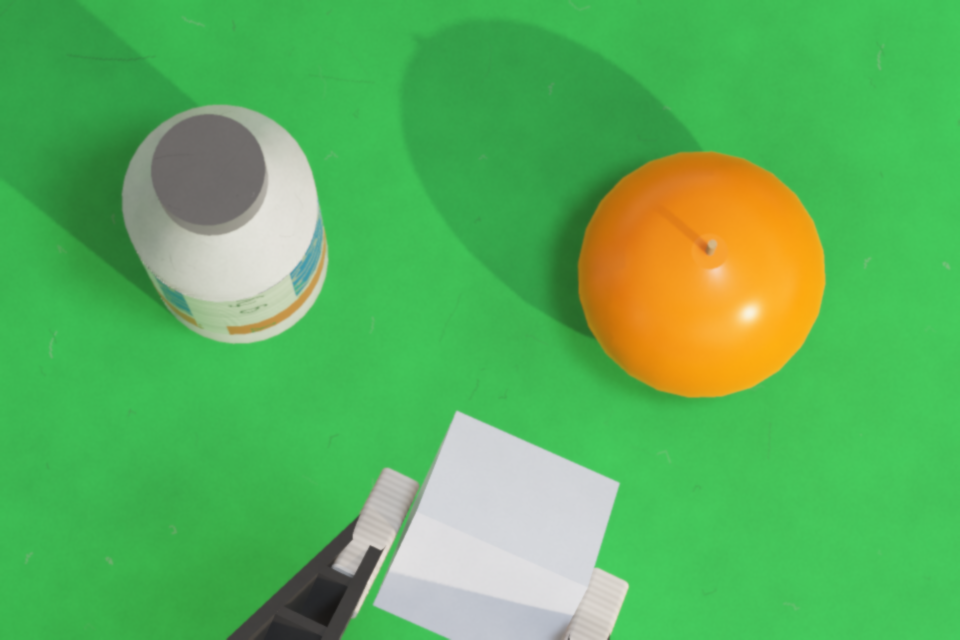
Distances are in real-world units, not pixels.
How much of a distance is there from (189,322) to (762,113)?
18.3cm

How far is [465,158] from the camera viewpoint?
922 millimetres

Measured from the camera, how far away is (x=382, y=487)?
0.681 metres

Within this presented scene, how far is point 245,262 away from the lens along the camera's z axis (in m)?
0.826

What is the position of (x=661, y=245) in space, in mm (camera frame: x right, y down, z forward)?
(50, -21, 853)

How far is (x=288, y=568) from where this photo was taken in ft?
2.952

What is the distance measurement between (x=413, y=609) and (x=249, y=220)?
16.9 cm

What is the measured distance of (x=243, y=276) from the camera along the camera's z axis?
83.0 centimetres

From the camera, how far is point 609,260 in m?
0.861

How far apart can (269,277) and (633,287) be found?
0.335ft

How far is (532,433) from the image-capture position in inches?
35.72

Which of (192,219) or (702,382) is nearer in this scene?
(192,219)

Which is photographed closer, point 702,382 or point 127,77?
point 702,382

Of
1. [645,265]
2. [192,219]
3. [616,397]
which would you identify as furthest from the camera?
[616,397]

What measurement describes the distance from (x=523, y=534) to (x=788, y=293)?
0.682ft

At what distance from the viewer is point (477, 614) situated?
26.60 inches

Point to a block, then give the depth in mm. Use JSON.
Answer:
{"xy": [497, 539], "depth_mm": 667}

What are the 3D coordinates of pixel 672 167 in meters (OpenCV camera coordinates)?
(0.054, -0.043, 0.867)
